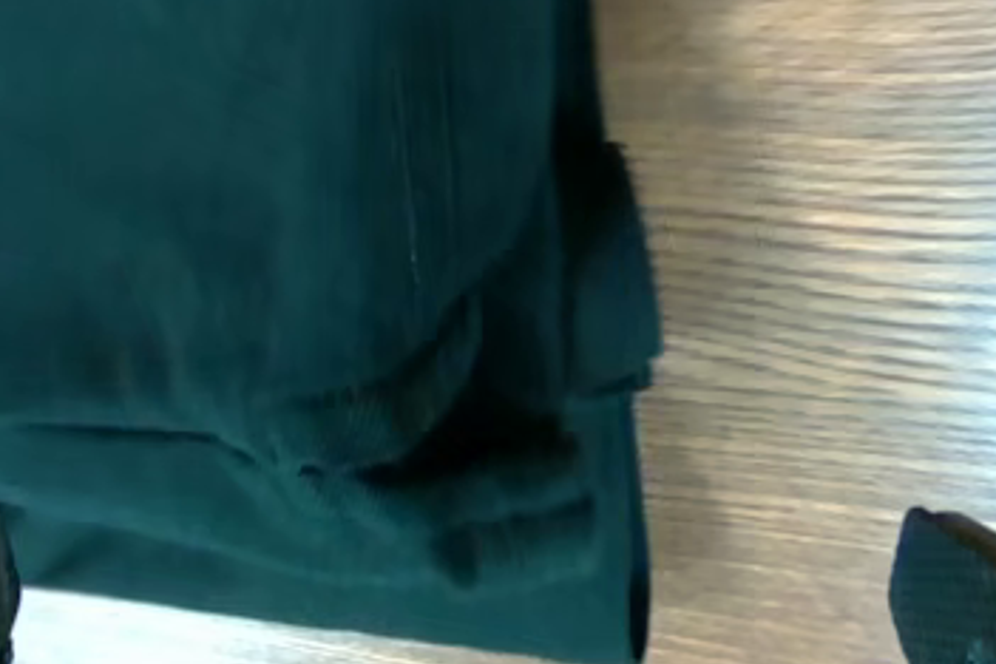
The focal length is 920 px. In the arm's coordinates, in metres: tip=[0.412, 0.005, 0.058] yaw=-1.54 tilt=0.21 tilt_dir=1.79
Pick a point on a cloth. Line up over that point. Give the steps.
Cloth: pixel (106, 219)
Where the gripper would land: (553, 261)
Error right in the image ≈ -0.086 m
Error up in the image ≈ -0.006 m (measured parallel to the ground, though from here the point appears above the landing spot)
Image right, in the arm's axes = (cos(yaw), sin(yaw)) = (cos(-1.54), sin(-1.54)) = (0.031, -1.000)
Image up, in the arm's axes = (-sin(yaw), cos(yaw)) = (1.000, 0.031)
Move = error right × image right + error up × image up = -0.086 × (0.031, -1.000) + (-0.006) × (1.000, 0.031) = (-0.009, 0.086) m
New position = tip + move = (0.412, 0.005) + (-0.009, 0.086) = (0.403, 0.091) m
Length of the move = √((-0.009)² + 0.086²) = 0.086 m
Lined up before moving (within 0.02 m)? 0.086 ≥ 0.02, so no
